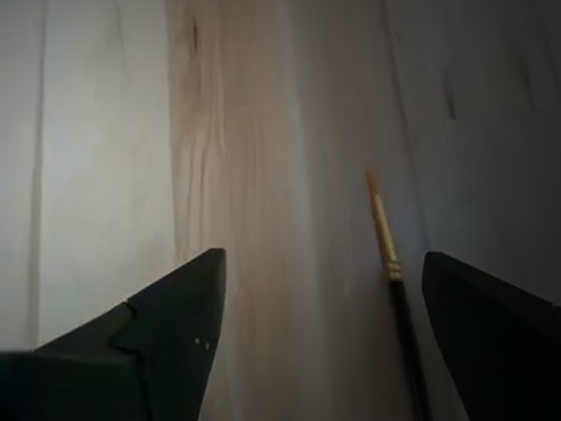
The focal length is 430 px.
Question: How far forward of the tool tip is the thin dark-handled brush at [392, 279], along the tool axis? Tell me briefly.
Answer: I'd say 18 mm.

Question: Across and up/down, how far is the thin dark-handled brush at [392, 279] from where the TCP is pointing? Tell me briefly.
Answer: Approximately 22 mm right and 14 mm down.

